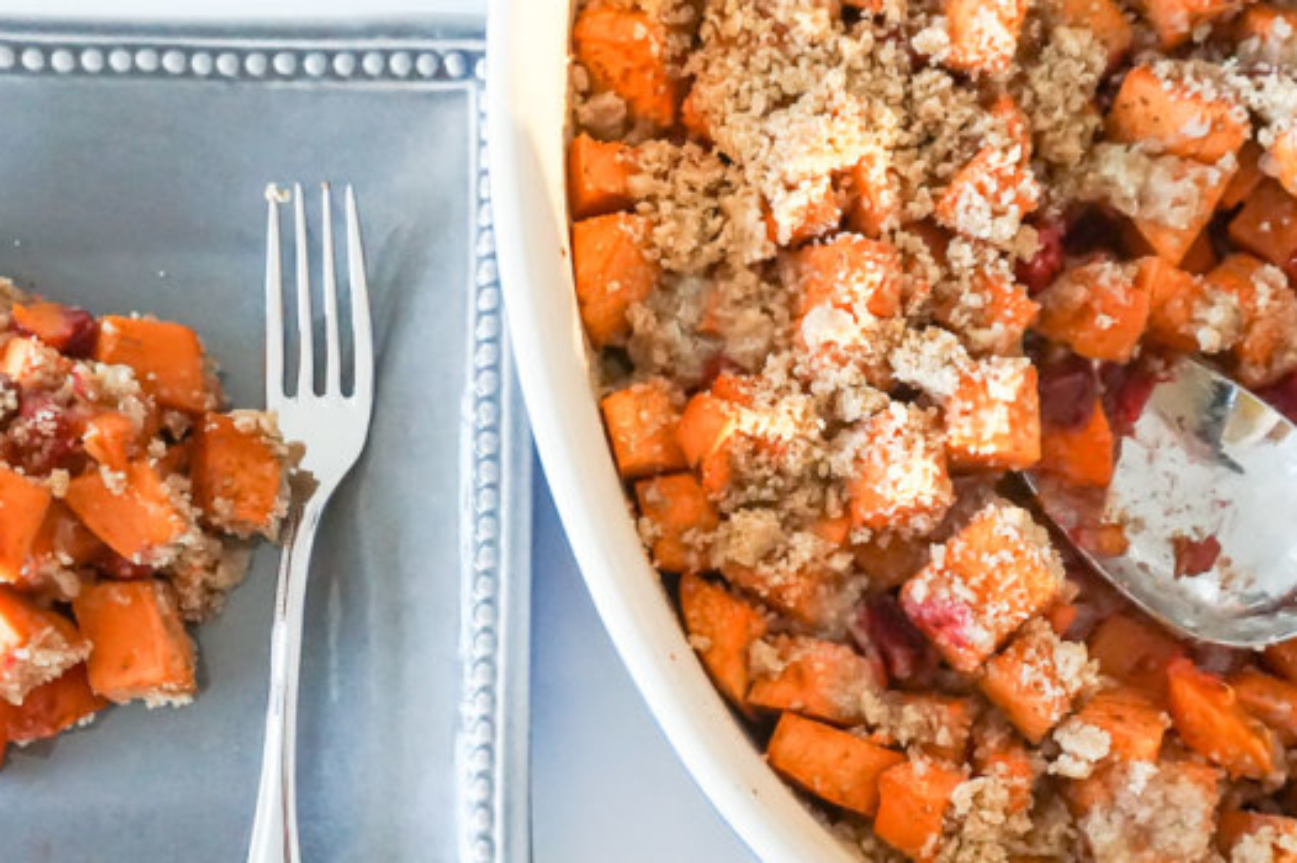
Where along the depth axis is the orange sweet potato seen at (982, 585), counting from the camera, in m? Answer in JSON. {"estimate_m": 0.404}
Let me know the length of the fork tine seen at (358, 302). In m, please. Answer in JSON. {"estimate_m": 0.047}
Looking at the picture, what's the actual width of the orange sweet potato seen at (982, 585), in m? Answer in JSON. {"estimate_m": 0.023}
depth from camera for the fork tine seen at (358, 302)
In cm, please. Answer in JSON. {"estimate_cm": 45.7}
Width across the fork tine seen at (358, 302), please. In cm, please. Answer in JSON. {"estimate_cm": 0.4}
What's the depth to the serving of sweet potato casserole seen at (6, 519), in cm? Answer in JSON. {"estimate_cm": 41.7}
